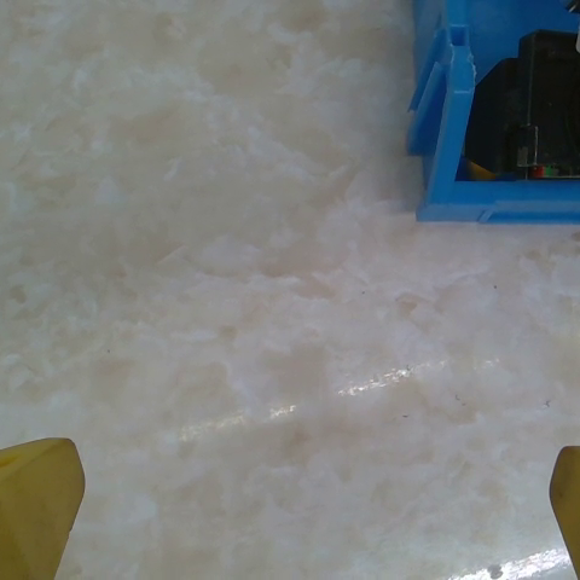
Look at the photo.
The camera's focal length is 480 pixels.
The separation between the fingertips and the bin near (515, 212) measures twenty-five centimetres.
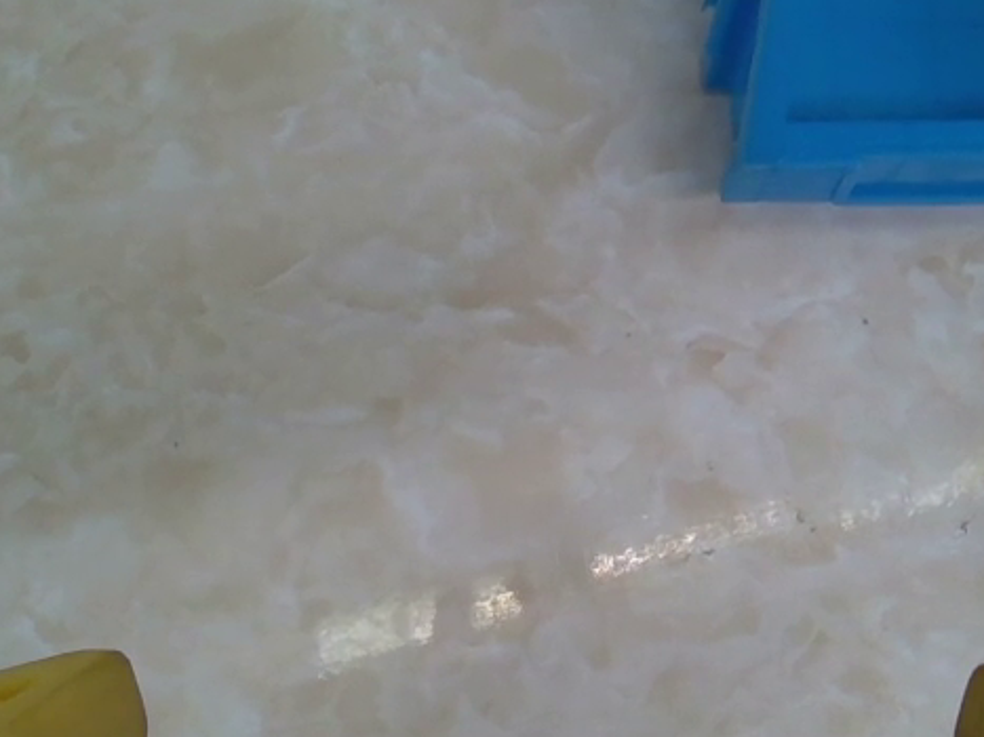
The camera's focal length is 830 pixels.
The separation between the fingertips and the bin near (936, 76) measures thirty-three centimetres.
